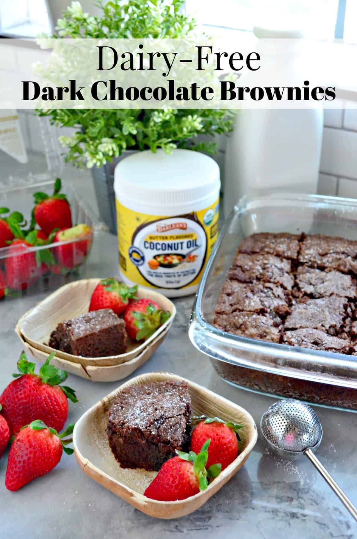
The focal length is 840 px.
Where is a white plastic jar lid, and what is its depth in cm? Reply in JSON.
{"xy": [166, 179], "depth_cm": 74.5}
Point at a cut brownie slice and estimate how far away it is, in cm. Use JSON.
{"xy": [149, 424], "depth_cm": 61.4}
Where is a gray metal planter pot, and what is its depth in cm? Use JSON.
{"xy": [108, 189], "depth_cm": 86.3}
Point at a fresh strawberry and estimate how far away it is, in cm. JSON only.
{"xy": [182, 476], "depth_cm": 58.1}
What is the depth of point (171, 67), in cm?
76.0
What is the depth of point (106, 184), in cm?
86.2
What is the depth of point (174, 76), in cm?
76.4
